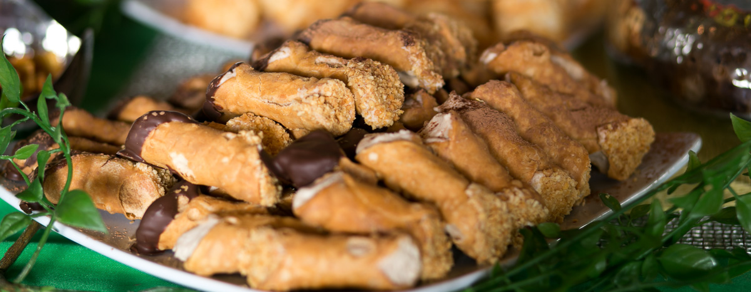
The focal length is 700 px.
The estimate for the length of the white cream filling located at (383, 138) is 0.029 meters.
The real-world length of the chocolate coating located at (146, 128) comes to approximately 0.039 meters.
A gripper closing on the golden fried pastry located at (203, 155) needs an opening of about 0.030 meters.
